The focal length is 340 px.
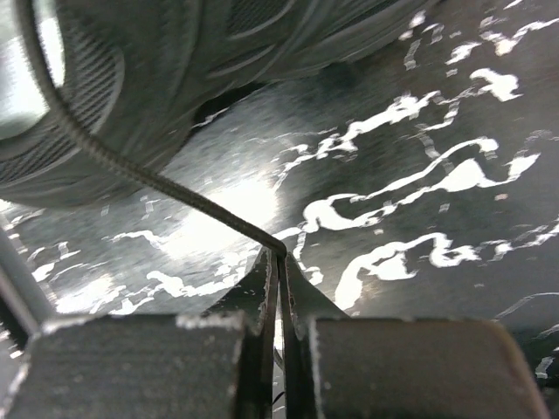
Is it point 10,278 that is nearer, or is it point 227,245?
point 227,245

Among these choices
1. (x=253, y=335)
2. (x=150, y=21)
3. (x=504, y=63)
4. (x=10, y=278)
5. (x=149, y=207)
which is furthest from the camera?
(x=10, y=278)

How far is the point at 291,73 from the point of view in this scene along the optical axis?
0.164 metres

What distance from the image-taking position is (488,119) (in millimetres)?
172

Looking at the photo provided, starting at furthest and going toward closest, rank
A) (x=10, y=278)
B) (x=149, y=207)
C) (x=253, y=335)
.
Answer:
(x=10, y=278) > (x=149, y=207) > (x=253, y=335)

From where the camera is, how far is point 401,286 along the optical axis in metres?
0.193

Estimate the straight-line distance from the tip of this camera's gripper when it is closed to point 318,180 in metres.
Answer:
0.057

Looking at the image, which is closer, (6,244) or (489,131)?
(489,131)

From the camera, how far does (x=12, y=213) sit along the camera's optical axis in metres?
0.209

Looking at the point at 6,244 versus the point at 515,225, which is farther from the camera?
the point at 6,244

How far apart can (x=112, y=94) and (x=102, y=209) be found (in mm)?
125

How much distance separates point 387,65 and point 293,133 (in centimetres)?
5.9

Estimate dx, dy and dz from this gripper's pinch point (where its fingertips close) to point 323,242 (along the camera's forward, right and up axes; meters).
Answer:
(0.044, 0.025, 0.003)

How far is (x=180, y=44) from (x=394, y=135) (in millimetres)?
121

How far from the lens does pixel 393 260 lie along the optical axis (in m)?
0.191

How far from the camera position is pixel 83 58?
88 millimetres

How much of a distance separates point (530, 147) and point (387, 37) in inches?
3.65

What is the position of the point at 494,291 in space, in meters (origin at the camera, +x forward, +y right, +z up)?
(0.189, 0.118, -0.043)

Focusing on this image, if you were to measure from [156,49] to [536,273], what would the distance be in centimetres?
21.1

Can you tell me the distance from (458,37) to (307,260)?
0.452 ft

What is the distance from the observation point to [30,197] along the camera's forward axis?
13.8 cm

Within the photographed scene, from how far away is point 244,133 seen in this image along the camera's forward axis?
186mm

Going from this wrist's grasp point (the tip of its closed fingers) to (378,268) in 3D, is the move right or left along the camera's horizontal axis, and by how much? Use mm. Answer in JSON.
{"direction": "right", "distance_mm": 56}

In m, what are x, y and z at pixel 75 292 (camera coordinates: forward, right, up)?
(0.215, -0.132, -0.051)

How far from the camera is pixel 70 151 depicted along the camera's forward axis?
110mm

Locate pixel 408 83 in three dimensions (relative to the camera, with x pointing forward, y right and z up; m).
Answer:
(0.173, 0.064, 0.066)

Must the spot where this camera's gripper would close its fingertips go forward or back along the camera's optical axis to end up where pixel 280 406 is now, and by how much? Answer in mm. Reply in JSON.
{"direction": "back", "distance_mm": 41}
